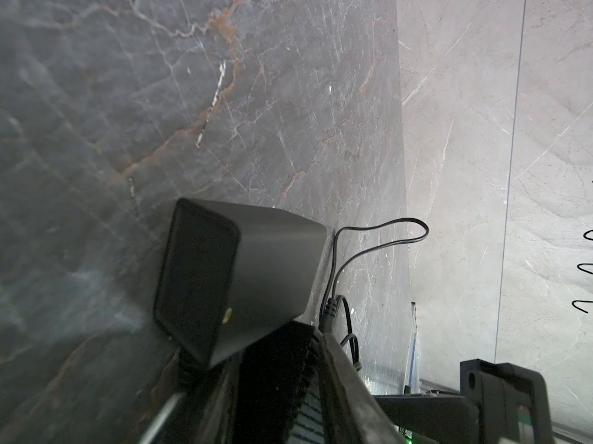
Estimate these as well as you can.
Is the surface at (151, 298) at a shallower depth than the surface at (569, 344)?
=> Yes.
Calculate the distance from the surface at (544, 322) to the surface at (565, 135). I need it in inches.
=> ~15.1 in.
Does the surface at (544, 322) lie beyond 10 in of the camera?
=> Yes.
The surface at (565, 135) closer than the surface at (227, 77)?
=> No.
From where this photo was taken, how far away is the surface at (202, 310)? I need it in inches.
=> ~2.6 in.
